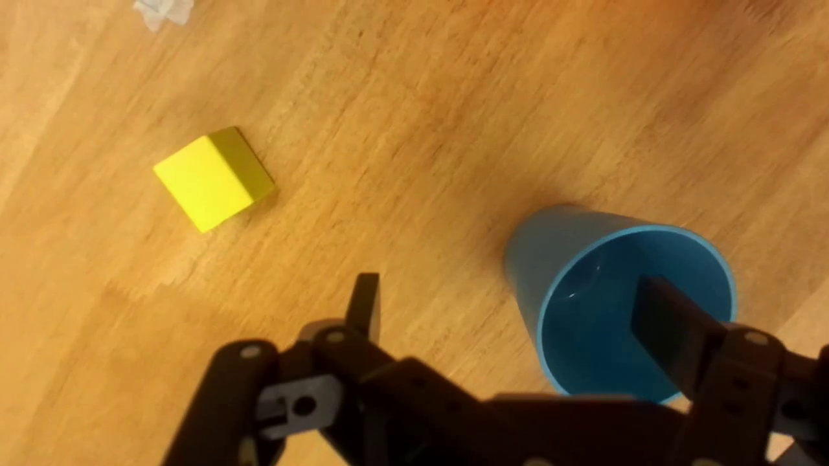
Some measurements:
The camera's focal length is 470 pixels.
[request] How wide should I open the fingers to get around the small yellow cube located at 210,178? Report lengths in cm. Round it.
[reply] 4 centimeters
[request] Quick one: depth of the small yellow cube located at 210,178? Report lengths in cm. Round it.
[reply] 20 centimeters
